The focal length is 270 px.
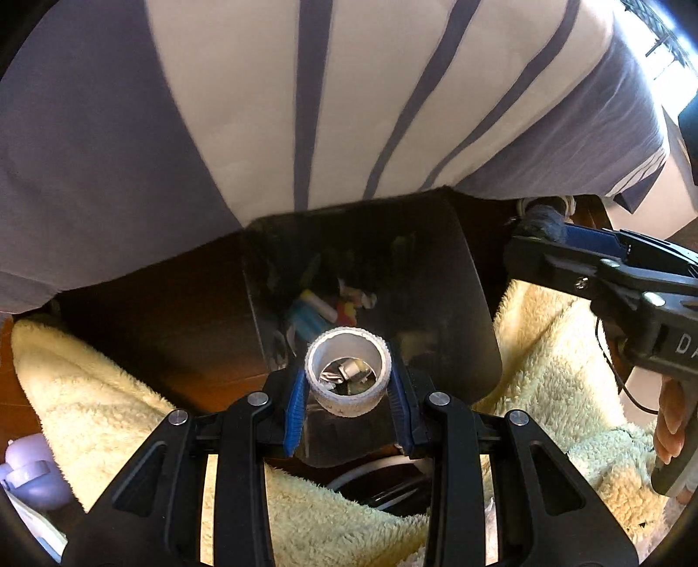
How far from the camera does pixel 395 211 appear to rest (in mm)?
217

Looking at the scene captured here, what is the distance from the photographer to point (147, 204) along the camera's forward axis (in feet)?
0.354

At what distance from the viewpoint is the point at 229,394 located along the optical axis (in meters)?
0.326

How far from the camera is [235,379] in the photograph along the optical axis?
0.334 m

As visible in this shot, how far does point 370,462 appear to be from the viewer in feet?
1.045

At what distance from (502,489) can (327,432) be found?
5.94 inches

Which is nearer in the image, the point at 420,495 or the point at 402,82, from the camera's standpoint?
the point at 402,82

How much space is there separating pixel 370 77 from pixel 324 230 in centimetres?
12.7

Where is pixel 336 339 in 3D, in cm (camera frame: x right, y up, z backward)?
(-0.6, -2.3, -10.8)

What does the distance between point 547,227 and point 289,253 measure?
0.166m

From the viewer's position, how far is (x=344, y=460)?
6.60 inches

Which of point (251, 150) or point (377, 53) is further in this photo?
point (251, 150)

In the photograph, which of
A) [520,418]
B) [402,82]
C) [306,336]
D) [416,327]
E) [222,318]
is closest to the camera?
[520,418]

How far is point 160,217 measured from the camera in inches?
4.93

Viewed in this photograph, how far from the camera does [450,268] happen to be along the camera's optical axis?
0.223 m

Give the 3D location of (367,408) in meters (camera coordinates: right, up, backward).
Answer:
(0.007, -0.051, -0.099)

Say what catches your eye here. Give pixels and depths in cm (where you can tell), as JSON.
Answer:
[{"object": "dark trash bin", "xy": [463, 305], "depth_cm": 21.7}, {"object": "striped bed", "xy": [306, 109], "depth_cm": 9.3}, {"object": "white tape ring", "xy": [348, 376]}, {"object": "yellow fleece blanket", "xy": [100, 406]}]

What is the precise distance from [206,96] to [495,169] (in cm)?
21.7
